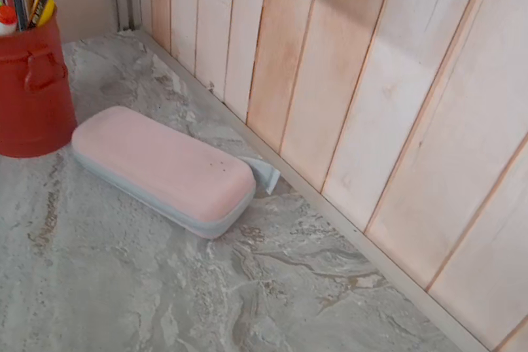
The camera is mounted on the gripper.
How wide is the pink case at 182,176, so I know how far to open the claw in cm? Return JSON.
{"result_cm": 7.0}

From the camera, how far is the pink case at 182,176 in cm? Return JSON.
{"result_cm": 37.7}

